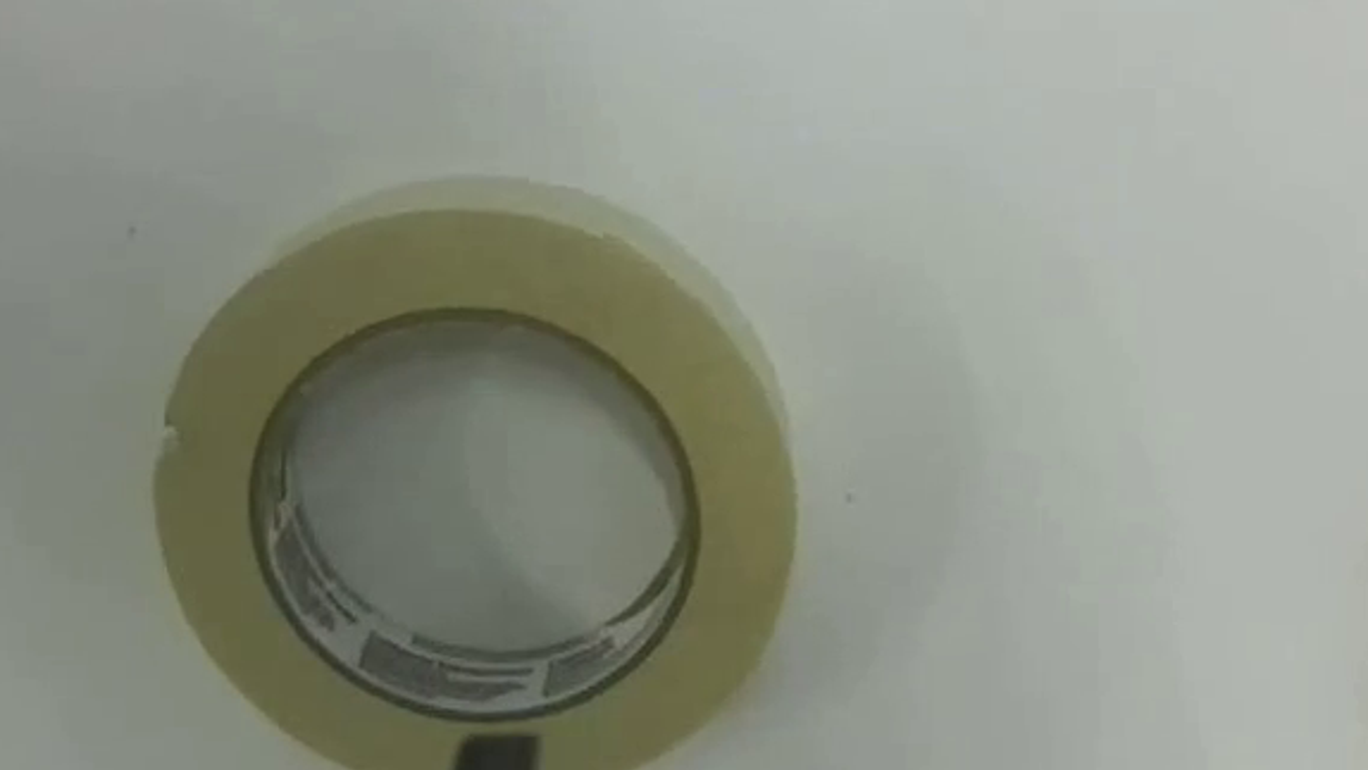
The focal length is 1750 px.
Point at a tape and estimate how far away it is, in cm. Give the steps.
Pixel: (442, 251)
Endpoints: (155, 491), (791, 480)
Apparent span = √((791 - 155)² + (491 - 480)²) = 636 px
Physical span ≈ 11.5 cm
Distance from the camera = focal length · physical span / apparent span = 1750 · 11.5 / 636 = 31.6 cm
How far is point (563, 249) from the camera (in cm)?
29.3
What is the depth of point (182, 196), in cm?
31.7
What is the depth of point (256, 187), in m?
0.32
